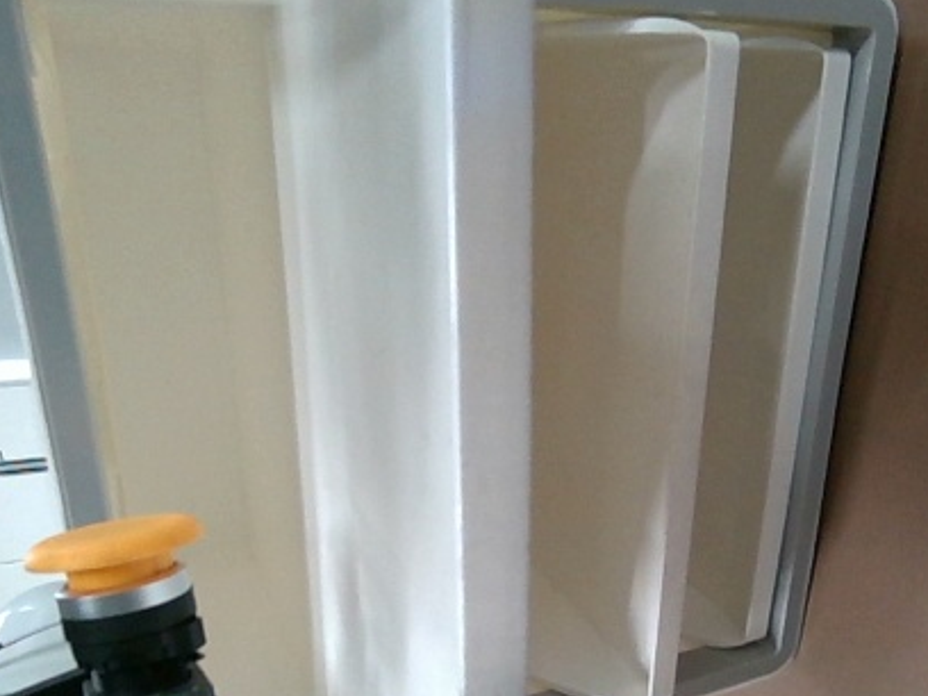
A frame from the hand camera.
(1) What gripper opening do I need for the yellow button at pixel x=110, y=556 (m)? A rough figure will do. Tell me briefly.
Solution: The physical width of the yellow button at pixel x=110, y=556 comes out to 0.02 metres.
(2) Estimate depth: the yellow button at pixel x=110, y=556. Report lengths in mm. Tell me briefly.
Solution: The yellow button at pixel x=110, y=556 sits 211 millimetres from the camera.
